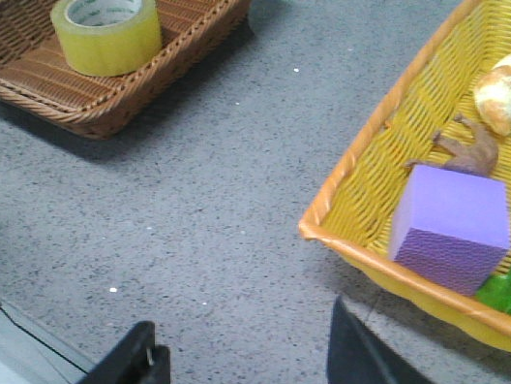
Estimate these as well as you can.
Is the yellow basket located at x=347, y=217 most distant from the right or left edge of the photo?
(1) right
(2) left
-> (2) left
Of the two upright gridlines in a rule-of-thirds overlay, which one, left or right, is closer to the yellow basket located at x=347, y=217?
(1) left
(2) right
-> (2) right
